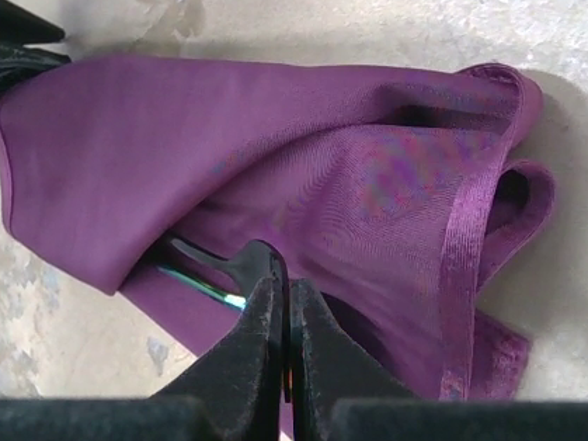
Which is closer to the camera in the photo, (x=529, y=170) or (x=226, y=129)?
(x=529, y=170)

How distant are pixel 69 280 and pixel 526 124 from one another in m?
0.27

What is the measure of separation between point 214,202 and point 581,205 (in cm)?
13.7

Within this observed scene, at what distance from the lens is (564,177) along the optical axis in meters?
0.15

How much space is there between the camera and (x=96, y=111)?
0.920 feet

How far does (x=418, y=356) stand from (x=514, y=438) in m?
0.15

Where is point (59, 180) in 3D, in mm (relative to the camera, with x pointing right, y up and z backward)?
(-117, 20, -304)

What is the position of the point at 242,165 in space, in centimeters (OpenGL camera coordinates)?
(-1.9, 2.0, -21.9)

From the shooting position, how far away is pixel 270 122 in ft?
0.68

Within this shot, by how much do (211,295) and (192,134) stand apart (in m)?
0.07

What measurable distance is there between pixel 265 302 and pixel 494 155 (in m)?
0.07

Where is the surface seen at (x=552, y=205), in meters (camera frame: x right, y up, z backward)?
(0.064, 0.004, -0.150)

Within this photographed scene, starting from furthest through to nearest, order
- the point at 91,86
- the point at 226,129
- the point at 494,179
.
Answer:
the point at 91,86 > the point at 226,129 > the point at 494,179

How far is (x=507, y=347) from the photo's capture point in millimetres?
165

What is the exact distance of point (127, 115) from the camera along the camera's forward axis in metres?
0.27

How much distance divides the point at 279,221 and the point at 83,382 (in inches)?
7.63

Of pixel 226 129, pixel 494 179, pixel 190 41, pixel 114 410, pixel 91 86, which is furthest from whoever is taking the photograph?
pixel 91 86

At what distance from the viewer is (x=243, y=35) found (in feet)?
0.74

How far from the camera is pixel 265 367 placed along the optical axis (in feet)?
0.30

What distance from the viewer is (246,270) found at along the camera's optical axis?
224 millimetres

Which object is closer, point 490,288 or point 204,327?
point 490,288

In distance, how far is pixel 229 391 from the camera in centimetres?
8.0

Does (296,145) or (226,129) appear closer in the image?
(296,145)
